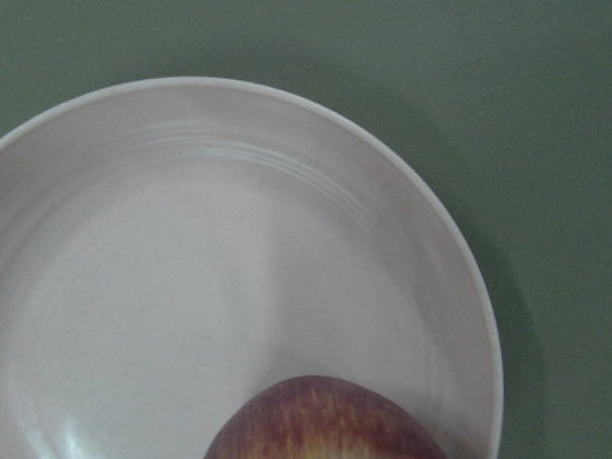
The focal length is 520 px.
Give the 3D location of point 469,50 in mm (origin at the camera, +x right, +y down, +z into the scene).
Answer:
(62, -68, 198)

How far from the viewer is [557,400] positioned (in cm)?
19.3

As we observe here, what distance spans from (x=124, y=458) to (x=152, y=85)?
0.422ft

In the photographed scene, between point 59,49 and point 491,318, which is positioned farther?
point 59,49

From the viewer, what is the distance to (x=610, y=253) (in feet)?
0.640

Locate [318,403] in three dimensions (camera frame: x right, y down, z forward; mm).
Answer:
(3, 49, 149)

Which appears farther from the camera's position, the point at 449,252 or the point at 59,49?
the point at 59,49

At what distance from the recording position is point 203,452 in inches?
7.30

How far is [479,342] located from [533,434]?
0.051 meters

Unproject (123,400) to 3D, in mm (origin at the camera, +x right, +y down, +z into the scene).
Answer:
(-64, 60, 185)

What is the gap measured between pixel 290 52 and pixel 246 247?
0.076 meters

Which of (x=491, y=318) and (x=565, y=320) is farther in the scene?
(x=565, y=320)

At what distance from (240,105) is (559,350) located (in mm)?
145

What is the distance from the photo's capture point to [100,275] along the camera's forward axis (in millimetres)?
187

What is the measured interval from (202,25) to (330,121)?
0.224 feet

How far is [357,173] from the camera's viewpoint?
178 millimetres

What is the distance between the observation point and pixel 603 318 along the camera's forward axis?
194 millimetres

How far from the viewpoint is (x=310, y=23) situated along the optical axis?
19.7 centimetres

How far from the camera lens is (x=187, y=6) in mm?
197

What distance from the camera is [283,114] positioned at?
0.571 ft

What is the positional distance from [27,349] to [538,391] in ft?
0.604
